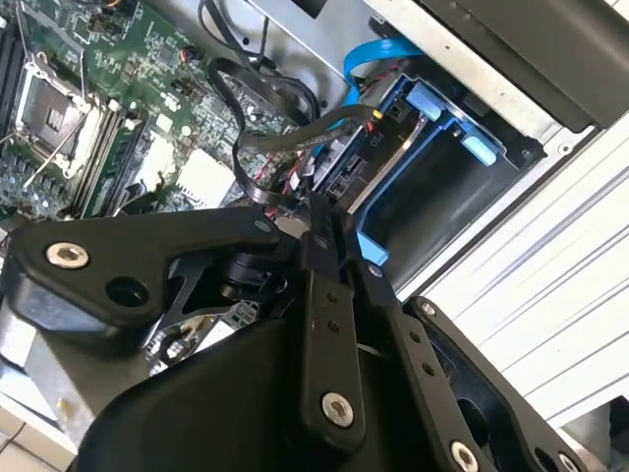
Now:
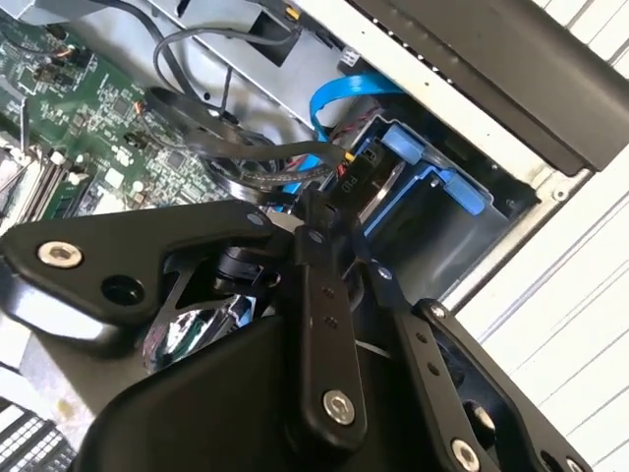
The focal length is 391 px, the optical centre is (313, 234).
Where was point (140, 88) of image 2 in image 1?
[183, 35]
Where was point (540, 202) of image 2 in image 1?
[546, 156]
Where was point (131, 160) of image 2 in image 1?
[178, 106]
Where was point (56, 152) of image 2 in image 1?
[112, 100]
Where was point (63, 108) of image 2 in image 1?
[115, 57]
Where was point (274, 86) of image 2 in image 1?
[310, 37]
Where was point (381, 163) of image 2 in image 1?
[406, 118]
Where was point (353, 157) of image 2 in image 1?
[380, 115]
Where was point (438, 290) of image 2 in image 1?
[455, 230]
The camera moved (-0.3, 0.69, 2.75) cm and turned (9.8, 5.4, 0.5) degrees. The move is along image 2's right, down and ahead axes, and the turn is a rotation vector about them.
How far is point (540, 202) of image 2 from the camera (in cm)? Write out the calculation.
Same point in image 1: (546, 156)
Lens distortion: small
Without the rotation = (546, 156) rotated by (-9.8, -5.4, -0.5) degrees = (494, 224)
Shift in x = 494 - 540 = -46 px
Pixels from centre = 494 - 313 = 181 px
Depth = (focal length * move right - pixels from centre * move ahead) / shift = (391 * (-0.3) - 181 * 2.75) / (-46) = (-117.3 - 497.75) / (-46) = -615.05 / (-46) = 13.4 cm
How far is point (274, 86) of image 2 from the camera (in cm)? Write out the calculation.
Same point in image 1: (310, 37)
Lens distortion: small
Without the rotation = (310, 37) rotated by (-9.8, -5.4, -0.5) degrees = (273, 114)
Shift in y = 114 - 86 = 28 px
Pixels from centre = 114 - 234 = -120 px
Depth = (focal length * move down - pixels from centre * move ahead) / shift = (391 * 0.69 - (-120) * 2.75) / 28 = (269.79 - (-330)) / 28 = 599.79 / 28 = 21.4 cm
